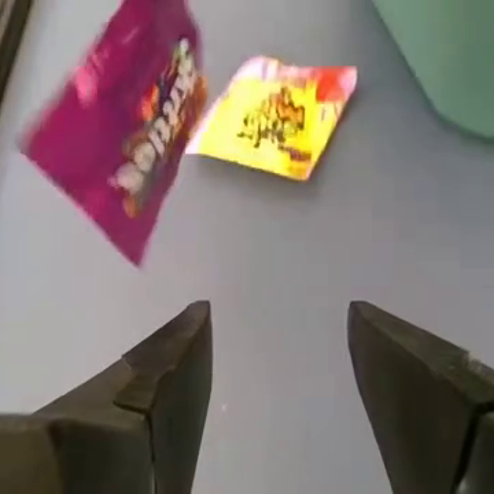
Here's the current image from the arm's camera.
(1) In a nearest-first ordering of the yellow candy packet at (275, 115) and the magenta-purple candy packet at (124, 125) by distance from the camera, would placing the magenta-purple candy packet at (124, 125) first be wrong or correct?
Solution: correct
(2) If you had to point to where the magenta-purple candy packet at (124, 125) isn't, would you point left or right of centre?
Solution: right
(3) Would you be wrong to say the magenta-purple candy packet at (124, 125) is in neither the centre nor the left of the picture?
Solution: yes
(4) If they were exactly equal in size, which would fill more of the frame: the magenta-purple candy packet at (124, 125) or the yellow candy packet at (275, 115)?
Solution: the magenta-purple candy packet
